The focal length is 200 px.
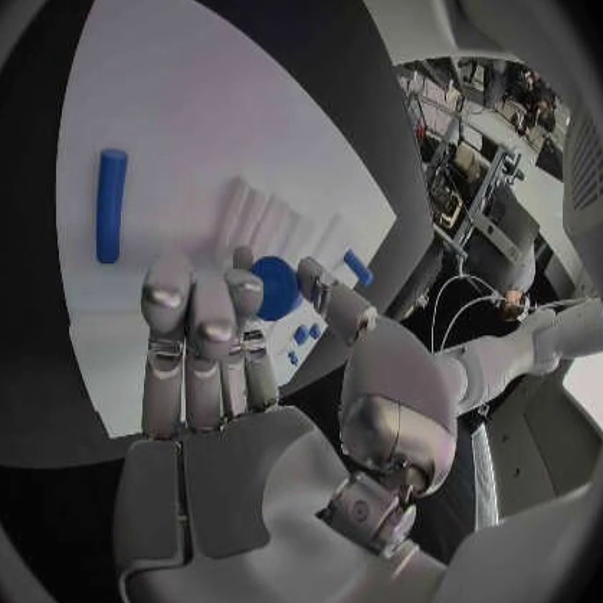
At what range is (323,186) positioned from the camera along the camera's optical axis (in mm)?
164

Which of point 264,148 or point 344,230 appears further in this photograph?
point 344,230

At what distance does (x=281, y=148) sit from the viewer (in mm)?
120

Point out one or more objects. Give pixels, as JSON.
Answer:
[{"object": "blue rod", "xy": [112, 205]}]

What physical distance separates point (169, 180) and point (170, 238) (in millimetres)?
33

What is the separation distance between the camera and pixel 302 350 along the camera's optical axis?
386 mm

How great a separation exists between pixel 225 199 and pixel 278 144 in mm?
48

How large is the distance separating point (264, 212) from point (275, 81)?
0.078 meters

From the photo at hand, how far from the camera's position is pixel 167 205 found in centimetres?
9.4

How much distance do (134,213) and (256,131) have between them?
0.285 ft

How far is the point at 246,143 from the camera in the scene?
103mm

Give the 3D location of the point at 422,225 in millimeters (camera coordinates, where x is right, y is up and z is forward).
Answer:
(312, 153, 428)

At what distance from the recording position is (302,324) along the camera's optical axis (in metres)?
0.303

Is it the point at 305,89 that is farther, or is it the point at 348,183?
the point at 348,183

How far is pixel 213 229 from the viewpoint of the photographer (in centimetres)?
12.5

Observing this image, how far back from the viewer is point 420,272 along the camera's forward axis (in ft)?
4.168

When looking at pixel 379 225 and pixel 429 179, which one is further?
pixel 429 179

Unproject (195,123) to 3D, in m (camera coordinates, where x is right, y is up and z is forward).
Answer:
(-0.057, 0.079, 0.078)
